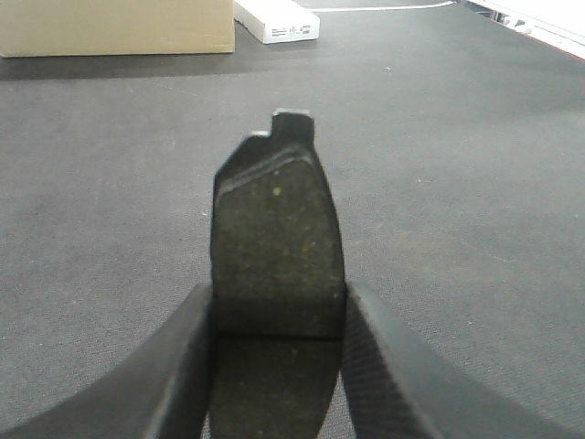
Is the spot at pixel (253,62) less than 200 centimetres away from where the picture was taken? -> Yes
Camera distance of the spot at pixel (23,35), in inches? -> 33.4 inches
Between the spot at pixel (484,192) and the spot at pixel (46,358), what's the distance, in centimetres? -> 49.9 centimetres
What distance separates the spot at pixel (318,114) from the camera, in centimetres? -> 72.3 centimetres
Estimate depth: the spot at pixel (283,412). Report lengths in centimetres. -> 12.1 centimetres
